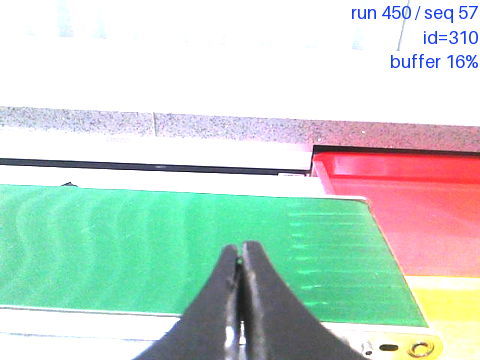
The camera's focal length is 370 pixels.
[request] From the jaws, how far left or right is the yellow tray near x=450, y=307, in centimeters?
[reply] 17.6 right
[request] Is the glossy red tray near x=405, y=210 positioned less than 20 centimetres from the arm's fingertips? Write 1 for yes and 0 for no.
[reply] 0
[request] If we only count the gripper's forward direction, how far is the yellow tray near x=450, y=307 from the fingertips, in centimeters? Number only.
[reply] 15.9
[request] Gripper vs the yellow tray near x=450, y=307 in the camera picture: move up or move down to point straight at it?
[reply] down
